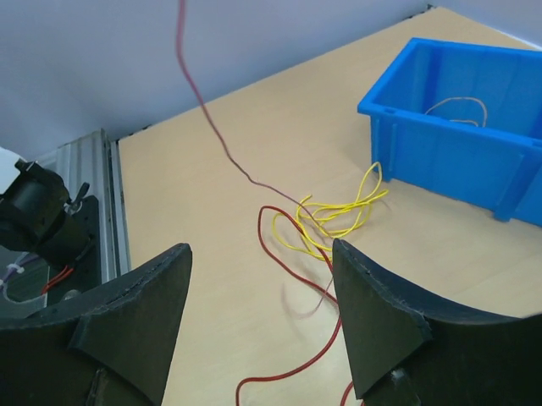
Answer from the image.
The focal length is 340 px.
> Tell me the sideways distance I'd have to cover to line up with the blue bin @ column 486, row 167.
22.0 centimeters to the right.
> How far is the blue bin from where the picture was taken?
33.1 centimeters.
